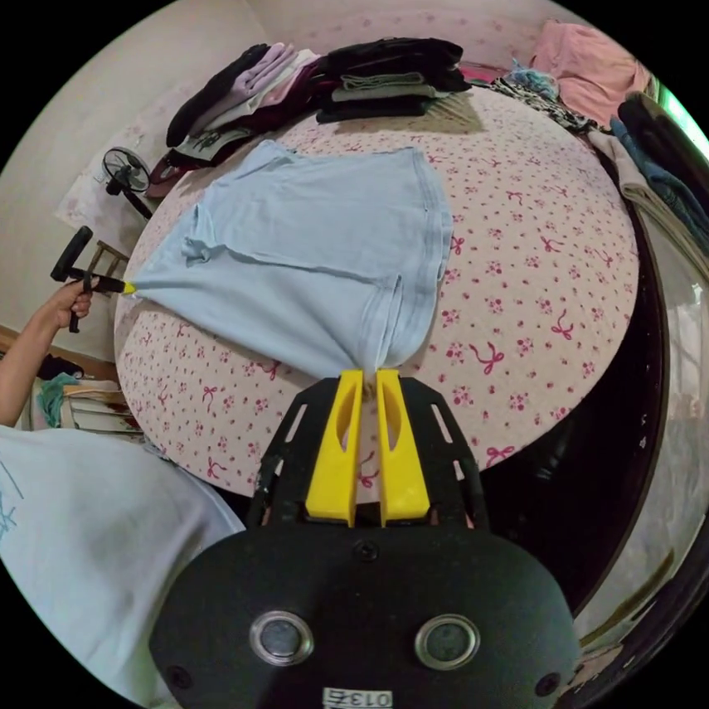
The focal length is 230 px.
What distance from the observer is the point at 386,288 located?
0.206m

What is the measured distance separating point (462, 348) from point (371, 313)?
0.082 metres

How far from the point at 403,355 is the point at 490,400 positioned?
0.080m

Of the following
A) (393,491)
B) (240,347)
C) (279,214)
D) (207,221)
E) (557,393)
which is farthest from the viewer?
(207,221)

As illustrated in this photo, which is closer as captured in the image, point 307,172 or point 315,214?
point 315,214

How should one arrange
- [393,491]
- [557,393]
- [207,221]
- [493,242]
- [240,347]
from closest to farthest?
[393,491] → [557,393] → [493,242] → [240,347] → [207,221]

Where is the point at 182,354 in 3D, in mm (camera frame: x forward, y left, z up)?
(267, 235, 4)

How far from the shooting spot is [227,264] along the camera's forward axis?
0.282 meters

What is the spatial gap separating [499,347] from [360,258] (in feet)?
0.512

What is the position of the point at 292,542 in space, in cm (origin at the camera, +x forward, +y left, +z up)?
(4.3, 1.5, -4.4)

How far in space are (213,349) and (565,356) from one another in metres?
0.366

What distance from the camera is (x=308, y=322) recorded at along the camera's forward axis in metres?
0.217

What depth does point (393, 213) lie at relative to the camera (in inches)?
9.30

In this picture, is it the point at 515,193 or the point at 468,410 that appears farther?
the point at 515,193

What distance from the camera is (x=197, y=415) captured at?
233 millimetres

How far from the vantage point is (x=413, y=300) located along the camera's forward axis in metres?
0.198

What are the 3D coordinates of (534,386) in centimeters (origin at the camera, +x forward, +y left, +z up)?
(15.5, -14.8, -2.3)

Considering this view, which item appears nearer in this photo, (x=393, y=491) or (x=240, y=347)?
(x=393, y=491)

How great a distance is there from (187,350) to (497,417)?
35.6 cm

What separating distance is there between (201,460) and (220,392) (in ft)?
0.278

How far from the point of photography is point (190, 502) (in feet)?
0.624

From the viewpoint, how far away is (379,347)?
0.177 meters

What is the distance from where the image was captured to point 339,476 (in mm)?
65
